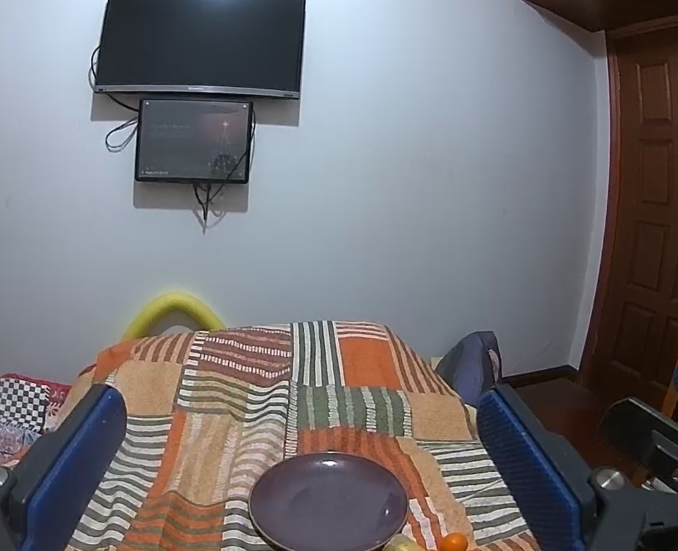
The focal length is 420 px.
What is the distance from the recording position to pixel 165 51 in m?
1.194

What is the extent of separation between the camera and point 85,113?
1.211m

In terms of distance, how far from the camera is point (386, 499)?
18.68 inches

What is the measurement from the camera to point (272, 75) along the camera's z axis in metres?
1.333

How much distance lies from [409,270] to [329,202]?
1.456 feet

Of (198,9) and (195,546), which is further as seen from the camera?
(198,9)

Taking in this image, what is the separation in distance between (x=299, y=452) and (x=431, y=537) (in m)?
0.242

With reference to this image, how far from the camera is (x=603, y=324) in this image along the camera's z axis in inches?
78.31

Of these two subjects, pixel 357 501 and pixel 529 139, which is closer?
pixel 357 501

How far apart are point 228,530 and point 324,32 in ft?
5.180

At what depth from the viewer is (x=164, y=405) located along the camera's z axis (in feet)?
2.021

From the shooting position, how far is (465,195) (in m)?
1.740

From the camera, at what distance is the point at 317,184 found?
1532 millimetres

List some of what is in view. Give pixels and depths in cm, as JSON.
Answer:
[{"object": "TV", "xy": [202, 38], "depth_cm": 122.5}, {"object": "patchwork blanket", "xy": [233, 373], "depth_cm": 72.3}, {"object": "small tangerine", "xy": [453, 545], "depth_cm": 38.3}, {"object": "empty purple plate", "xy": [329, 503], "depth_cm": 47.3}, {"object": "wooden door", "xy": [659, 210], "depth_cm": 162.6}]

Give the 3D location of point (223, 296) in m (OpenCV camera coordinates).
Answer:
(-0.424, 0.079, 1.513)

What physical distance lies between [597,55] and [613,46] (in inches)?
5.18

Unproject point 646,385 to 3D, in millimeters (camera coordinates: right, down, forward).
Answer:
(1571, 559, 1666)

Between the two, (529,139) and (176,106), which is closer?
(176,106)
